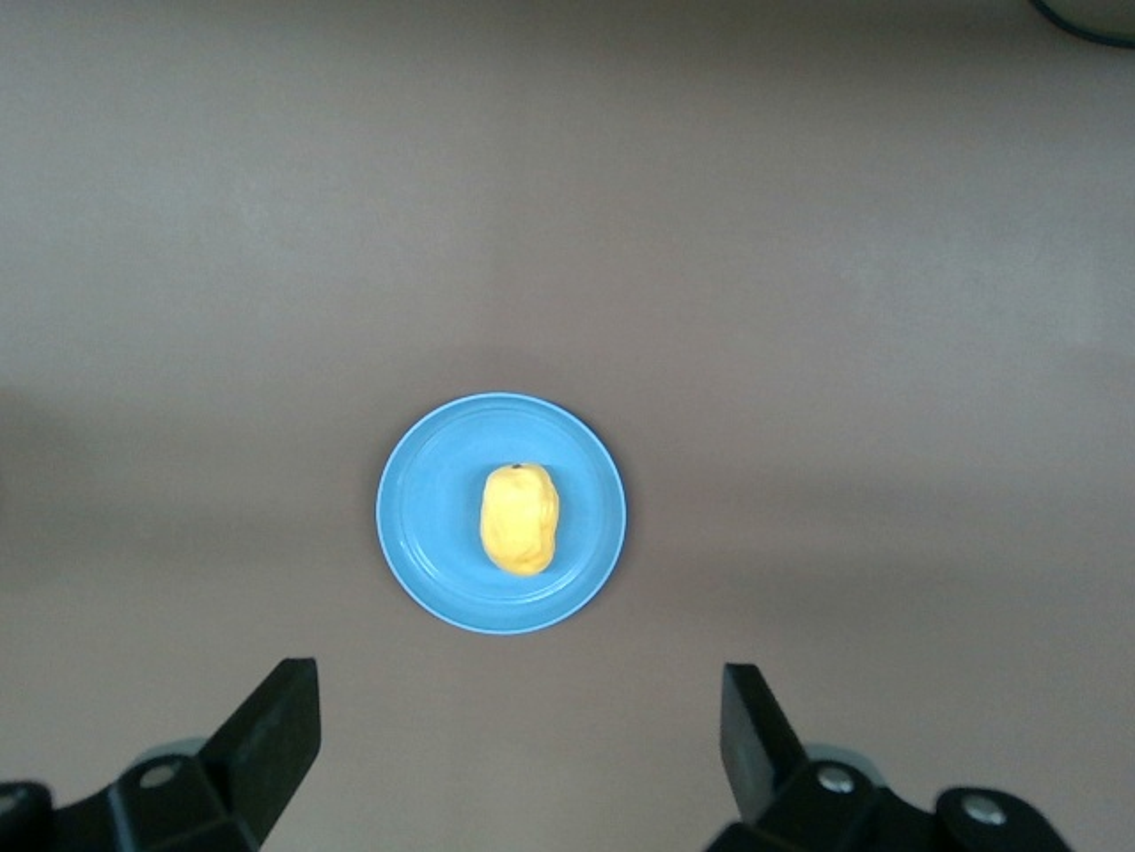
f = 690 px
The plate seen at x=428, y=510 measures 19.9 centimeters across.
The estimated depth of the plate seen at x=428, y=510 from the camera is 56.2 centimeters.
